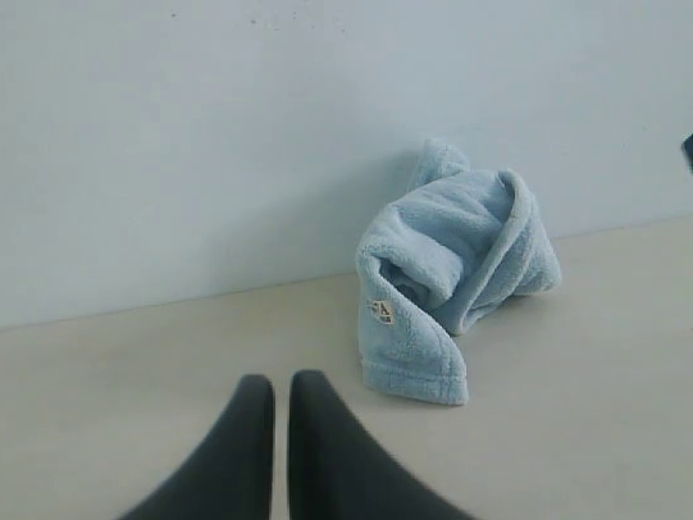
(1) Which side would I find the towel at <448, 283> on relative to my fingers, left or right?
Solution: right
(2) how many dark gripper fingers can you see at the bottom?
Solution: there are two dark gripper fingers.
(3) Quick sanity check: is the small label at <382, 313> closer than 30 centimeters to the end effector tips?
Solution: no
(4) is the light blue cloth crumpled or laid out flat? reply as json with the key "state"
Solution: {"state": "crumpled"}
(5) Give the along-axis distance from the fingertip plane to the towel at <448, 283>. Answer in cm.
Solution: 37.9 centimeters
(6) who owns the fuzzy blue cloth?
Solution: can't tell from the photo
